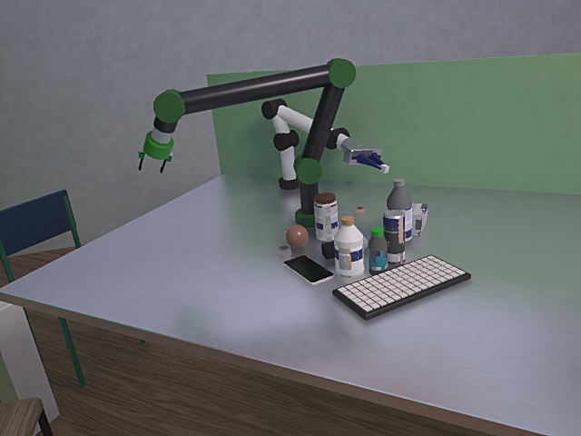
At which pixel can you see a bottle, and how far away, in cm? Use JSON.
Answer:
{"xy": [378, 252], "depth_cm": 111.4}

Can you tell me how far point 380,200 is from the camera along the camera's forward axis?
64.41 inches

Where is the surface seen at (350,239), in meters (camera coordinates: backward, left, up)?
(-1.081, -0.141, -0.050)

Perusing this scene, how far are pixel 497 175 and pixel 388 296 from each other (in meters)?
0.839

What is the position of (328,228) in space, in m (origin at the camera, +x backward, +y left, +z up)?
(-1.330, -0.108, -0.030)

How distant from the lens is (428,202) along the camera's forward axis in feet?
5.178

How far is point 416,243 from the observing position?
1.288 meters

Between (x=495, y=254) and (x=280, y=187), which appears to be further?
(x=280, y=187)

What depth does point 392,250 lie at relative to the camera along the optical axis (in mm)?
1165

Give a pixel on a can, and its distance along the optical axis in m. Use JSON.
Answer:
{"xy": [395, 236], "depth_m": 1.150}

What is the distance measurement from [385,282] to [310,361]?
0.302 meters

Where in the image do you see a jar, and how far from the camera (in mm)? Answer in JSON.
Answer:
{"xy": [326, 216], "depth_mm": 1317}

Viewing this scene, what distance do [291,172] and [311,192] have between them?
40.5 cm

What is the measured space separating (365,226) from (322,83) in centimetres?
44.6

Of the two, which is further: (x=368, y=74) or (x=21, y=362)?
(x=21, y=362)

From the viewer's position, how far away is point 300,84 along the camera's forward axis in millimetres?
1300

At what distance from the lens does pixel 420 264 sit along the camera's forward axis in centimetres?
114.0

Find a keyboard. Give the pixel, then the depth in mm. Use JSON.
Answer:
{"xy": [399, 286], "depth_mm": 1053}

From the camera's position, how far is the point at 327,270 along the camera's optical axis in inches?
46.19

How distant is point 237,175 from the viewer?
6.877ft
